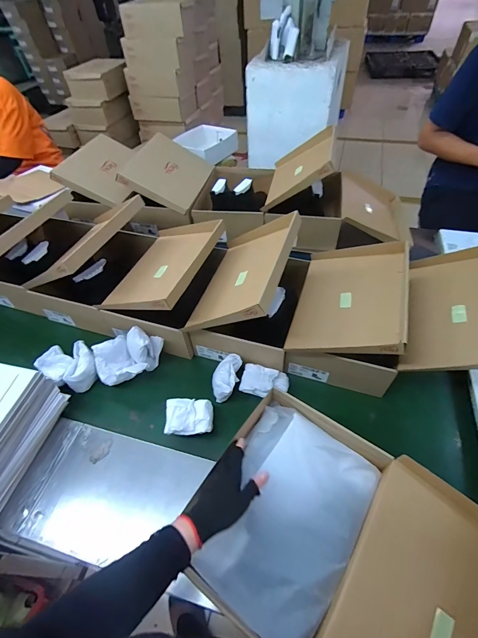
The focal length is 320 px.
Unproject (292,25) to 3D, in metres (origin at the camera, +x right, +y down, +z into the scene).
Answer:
(0.258, -1.415, 1.544)

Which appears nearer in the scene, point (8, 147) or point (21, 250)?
point (21, 250)

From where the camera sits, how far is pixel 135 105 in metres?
2.051

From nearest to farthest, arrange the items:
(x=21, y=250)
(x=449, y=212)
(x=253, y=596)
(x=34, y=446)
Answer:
1. (x=253, y=596)
2. (x=34, y=446)
3. (x=21, y=250)
4. (x=449, y=212)

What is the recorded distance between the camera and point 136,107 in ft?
6.782

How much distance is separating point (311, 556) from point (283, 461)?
0.475ft

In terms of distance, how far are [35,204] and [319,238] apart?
108.1cm

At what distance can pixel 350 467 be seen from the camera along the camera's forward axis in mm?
582

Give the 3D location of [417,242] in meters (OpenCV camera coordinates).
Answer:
(0.679, -0.292, 1.216)

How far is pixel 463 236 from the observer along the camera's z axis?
1.112m

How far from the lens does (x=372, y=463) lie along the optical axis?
0.603 m

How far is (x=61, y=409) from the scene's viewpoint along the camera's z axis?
0.769 metres

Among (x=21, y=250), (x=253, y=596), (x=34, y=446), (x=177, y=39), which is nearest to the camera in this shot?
(x=253, y=596)

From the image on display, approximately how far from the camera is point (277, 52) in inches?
62.08

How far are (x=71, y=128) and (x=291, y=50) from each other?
1432mm

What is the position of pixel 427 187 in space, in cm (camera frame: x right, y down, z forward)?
(84.9, -59.1, 144.4)

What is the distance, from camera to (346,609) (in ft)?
1.462

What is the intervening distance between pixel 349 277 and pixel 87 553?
0.867 m

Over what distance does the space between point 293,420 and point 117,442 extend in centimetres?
40.2

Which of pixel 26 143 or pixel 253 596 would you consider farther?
pixel 26 143

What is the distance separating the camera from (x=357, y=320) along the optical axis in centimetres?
81.5

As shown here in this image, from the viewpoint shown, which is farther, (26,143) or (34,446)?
(26,143)
